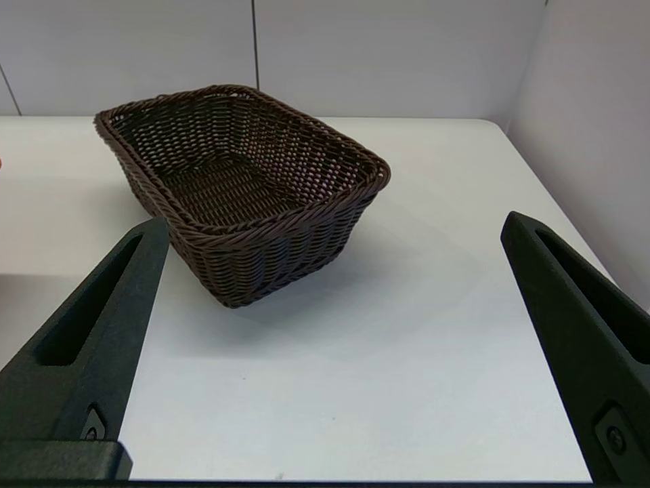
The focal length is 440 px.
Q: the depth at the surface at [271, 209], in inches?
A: 18.0in
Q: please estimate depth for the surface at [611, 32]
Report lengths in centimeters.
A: 44.7cm
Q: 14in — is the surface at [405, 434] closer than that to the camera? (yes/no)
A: Yes
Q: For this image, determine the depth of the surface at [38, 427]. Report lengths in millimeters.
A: 63mm
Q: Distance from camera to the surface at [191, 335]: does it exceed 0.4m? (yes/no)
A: No
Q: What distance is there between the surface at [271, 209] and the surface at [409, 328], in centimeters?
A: 19.3cm
